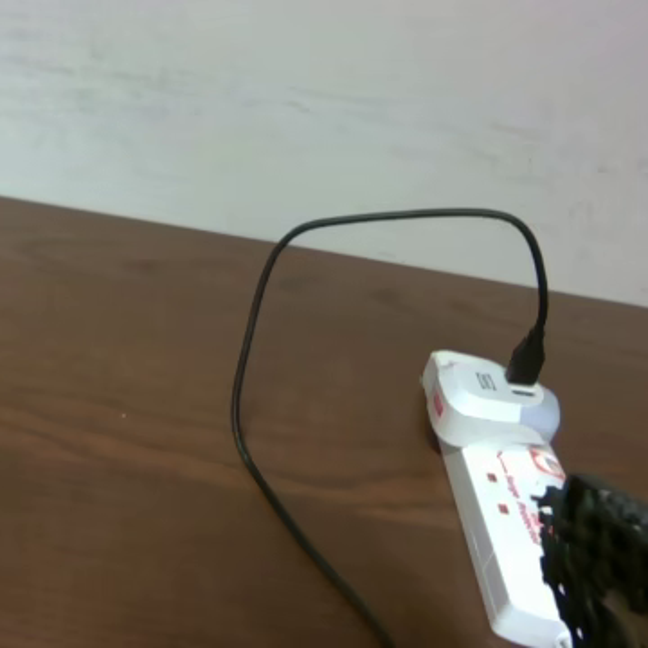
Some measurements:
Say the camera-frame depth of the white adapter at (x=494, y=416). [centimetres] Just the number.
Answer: 32.7
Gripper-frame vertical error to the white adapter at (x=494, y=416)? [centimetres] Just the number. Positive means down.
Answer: 11.4
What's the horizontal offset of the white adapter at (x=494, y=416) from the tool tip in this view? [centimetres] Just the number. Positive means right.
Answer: 13.8
